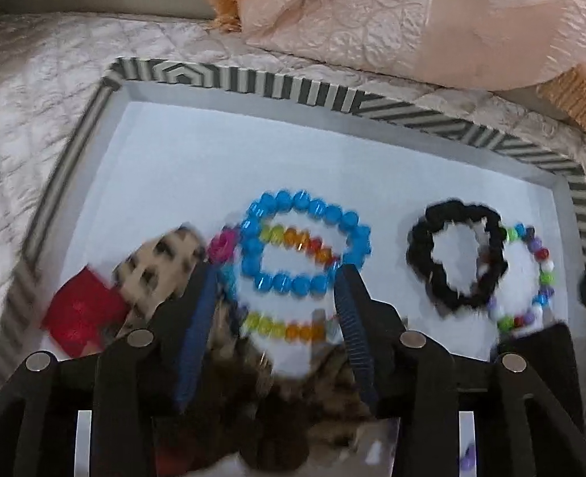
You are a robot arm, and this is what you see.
How far away from the viewer does the spot at pixel [228, 115] sit (centimetres)? Return JSON.
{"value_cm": 20.2}
Need to know the nearer one: the spot at pixel [319, 73] or the spot at pixel [102, 260]. Return JSON.
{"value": "spot at pixel [102, 260]"}
Please compare the spot at pixel [121, 9] and the spot at pixel [416, 115] and say which is nearer to the camera. Return JSON.
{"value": "spot at pixel [416, 115]"}
The spot at pixel [187, 357] or the spot at pixel [56, 206]: which one is farther away from the camera? Return JSON.
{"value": "spot at pixel [56, 206]"}
Checking: how far is the spot at pixel [56, 206] from the spot at pixel [187, 357] (centimetres)? Return JSON.
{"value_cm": 12.2}
What is the direct line distance between the spot at pixel [102, 260] and the spot at pixel [121, 9] (centimetres)? Return JSON.
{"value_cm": 26.5}
Give the 3D distance separating the spot at pixel [416, 115] and the spot at pixel [228, 115]. [centimetres] Return JSON.
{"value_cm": 11.3}
